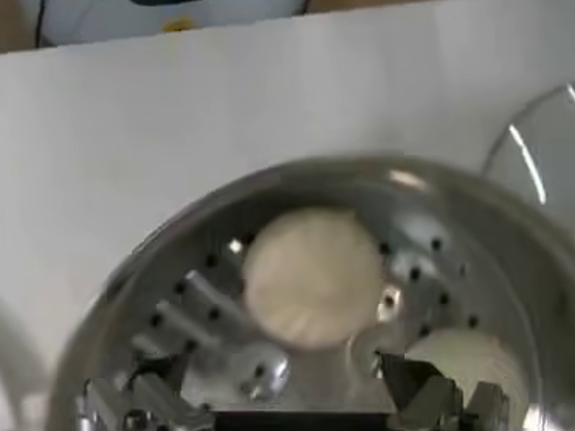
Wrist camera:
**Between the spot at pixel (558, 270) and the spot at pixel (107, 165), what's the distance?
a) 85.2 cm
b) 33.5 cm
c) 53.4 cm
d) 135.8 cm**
b

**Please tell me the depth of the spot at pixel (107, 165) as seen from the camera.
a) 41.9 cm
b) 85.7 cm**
a

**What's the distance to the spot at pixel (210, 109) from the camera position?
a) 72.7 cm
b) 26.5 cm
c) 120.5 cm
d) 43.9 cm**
d

